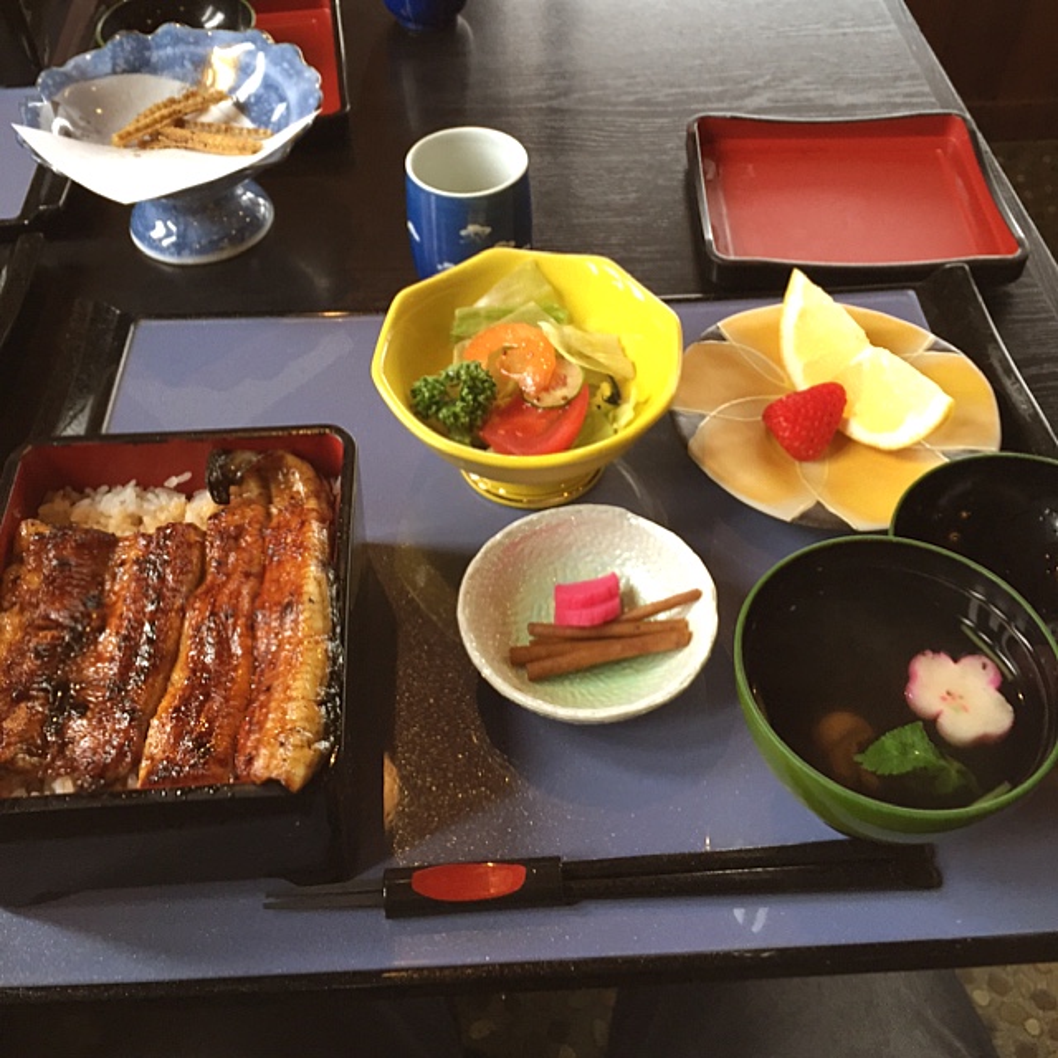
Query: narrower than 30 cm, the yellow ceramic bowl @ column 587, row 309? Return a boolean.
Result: True
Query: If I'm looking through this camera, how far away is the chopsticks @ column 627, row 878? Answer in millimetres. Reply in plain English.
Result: The chopsticks @ column 627, row 878 sits 486 mm from the camera.
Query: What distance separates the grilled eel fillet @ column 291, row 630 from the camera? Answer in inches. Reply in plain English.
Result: From the viewpoint of this photo, the grilled eel fillet @ column 291, row 630 is 19.4 in away.
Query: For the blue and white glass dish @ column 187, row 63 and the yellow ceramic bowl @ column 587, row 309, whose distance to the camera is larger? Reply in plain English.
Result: Of the blue and white glass dish @ column 187, row 63 and the yellow ceramic bowl @ column 587, row 309, the one sitting further away is the blue and white glass dish.
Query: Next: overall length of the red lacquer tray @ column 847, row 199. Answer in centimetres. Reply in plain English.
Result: Taking its longest dimension, the red lacquer tray @ column 847, row 199 measures about 15.7 cm.
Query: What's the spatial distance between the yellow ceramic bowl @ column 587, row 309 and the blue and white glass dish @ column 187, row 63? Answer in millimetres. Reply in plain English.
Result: The 3D distance between the yellow ceramic bowl @ column 587, row 309 and the blue and white glass dish @ column 187, row 63 comes to 276 mm.
